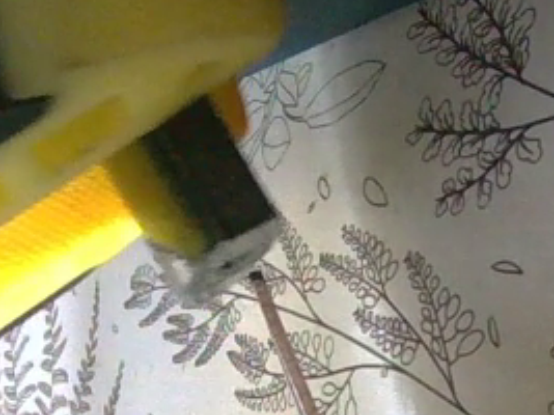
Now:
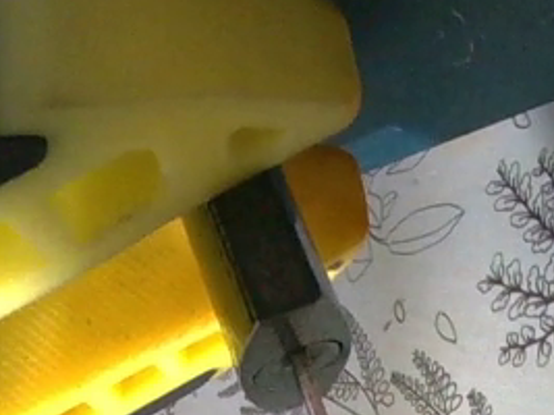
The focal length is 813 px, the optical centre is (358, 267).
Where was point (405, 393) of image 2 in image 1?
[336, 273]
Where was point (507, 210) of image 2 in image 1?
[432, 50]
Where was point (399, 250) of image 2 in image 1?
[318, 122]
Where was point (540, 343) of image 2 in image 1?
[479, 183]
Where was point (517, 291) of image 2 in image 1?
[450, 133]
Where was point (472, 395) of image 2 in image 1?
[408, 257]
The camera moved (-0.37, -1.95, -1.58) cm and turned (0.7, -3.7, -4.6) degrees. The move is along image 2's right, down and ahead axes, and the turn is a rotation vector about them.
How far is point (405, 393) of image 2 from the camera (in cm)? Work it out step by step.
Same point in image 1: (336, 273)
Lens distortion: small
Without the rotation = (336, 273) rotated by (-0.7, 3.7, 4.6) degrees = (388, 283)
Parallax in y = 283 − 393 = -110 px
Pixels from centre = 283 − 267 = 16 px
Depth = (focal length × move down − pixels from centre × move ahead) ÷ parallax = (813 × (-1.95) − 16 × (-1.58)) ÷ (-110) = (-1585.35 − (-25.28)) ÷ (-110) = -1560.07 ÷ (-110) = 14.2 cm
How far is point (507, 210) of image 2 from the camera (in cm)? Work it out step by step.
Same point in image 1: (432, 50)
Lens distortion: small
Without the rotation = (432, 50) rotated by (-0.7, 3.7, 4.6) degrees = (502, 68)
Parallax in y = 68 − 210 = -142 px
Pixels from centre = 68 − 267 = -199 px
Depth = (focal length × move down − pixels from centre × move ahead) ÷ parallax = (813 × (-1.95) − (-199) × (-1.58)) ÷ (-142) = (-1585.35 − 314.42) ÷ (-142) = -1899.77 ÷ (-142) = 13.4 cm
